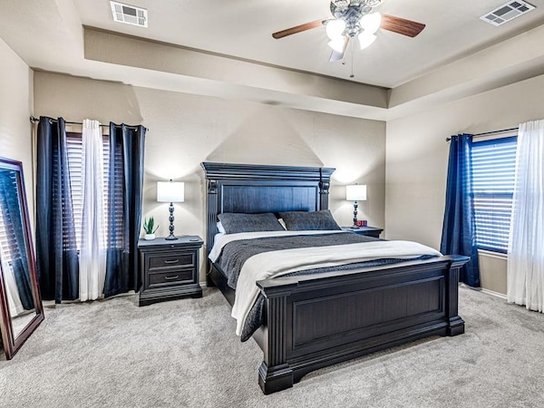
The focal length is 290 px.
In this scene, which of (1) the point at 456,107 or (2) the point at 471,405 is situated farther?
(1) the point at 456,107

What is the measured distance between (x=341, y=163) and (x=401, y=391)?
3.64m

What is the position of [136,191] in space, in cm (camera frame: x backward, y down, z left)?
(-351, -15, 164)

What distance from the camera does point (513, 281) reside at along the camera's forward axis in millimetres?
3375

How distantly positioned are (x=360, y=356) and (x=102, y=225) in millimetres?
3024

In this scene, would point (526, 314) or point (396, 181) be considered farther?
point (396, 181)

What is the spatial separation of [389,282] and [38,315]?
126 inches

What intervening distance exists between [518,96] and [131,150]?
4650 millimetres

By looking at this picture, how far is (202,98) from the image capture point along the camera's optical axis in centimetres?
400

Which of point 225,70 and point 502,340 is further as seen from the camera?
point 225,70

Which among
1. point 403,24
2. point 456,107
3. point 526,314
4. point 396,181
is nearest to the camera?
point 403,24

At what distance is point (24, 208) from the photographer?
2.77 meters

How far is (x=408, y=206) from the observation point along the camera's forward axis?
16.2 feet

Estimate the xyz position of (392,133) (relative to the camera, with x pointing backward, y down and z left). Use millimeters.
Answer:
(-5207, -1251, -2139)

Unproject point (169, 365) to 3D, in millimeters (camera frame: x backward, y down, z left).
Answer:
(-2155, 1194, 759)

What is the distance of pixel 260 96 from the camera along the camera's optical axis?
13.2ft

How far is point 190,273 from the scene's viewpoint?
3.48 metres

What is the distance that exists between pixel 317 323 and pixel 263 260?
59cm

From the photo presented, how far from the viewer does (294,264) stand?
2.13 metres

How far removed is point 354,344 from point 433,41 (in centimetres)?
316

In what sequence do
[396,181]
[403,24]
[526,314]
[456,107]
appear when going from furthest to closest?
[396,181]
[456,107]
[526,314]
[403,24]

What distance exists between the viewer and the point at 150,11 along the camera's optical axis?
2.65 m

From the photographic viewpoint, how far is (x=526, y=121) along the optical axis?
3.40m
